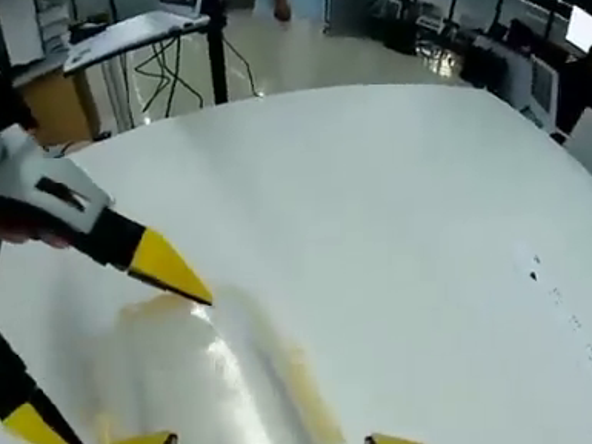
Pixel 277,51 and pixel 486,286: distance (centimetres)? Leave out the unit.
326.2
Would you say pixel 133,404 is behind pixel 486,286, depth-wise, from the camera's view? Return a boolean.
False
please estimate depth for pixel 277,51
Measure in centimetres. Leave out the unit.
298.1
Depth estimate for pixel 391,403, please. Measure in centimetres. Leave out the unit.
20.7
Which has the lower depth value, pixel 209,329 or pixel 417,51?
pixel 209,329
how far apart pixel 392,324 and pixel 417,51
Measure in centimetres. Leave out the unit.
467.7
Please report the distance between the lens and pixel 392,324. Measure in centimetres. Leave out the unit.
25.6
